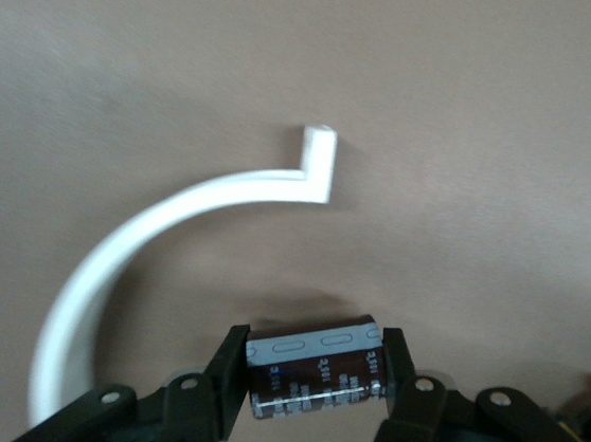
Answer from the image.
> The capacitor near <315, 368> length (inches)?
approx. 1.7 in
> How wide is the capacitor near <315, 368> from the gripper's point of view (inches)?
approx. 1.0 in
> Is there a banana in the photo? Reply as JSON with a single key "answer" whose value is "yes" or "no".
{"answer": "no"}
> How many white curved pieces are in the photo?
There is one white curved piece.
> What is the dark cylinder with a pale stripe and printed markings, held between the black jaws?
It is a capacitor.
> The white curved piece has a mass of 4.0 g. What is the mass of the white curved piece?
The white curved piece has a mass of 4.0 g.
